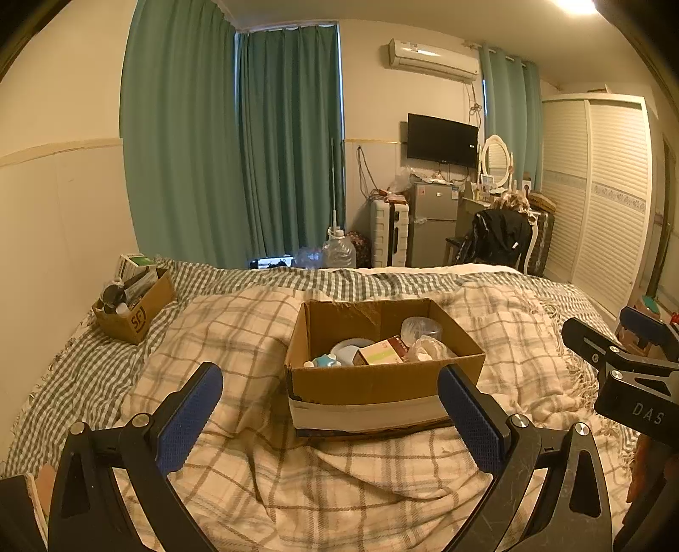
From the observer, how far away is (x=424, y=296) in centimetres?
53.0

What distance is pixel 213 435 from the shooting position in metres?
0.269

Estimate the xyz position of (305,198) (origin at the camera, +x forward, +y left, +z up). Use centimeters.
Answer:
(215.6, 21.0, 77.9)

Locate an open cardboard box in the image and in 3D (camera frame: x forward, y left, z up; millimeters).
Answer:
[381, 384], at (236, -49, -91)

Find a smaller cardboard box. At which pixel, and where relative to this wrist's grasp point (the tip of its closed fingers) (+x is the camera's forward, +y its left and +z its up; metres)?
(139, 309), offset (0.352, 0.436, -0.011)

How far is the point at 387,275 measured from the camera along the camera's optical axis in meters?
0.668

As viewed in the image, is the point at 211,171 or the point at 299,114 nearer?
the point at 211,171

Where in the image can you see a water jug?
(337, 250)

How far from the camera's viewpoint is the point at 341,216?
2.309m

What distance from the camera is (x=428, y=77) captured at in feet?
5.395

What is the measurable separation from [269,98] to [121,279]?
1938 millimetres

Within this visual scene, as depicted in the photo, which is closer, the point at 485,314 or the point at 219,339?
the point at 219,339

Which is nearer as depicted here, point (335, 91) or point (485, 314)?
point (485, 314)

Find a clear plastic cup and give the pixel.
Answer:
[420, 329]

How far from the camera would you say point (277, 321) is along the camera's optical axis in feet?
1.468

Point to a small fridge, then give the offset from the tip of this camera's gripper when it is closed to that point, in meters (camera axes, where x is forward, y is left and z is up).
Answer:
[433, 220], offset (1.803, -0.828, 0.586)

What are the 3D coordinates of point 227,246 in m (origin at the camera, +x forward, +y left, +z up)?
(1.771, 0.741, 0.310)

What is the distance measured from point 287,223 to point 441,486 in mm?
2278

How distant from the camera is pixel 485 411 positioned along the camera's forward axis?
68 mm

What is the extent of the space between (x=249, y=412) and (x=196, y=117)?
5.150 feet

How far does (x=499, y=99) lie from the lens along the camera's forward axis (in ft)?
5.260

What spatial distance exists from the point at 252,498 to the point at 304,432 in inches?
4.13
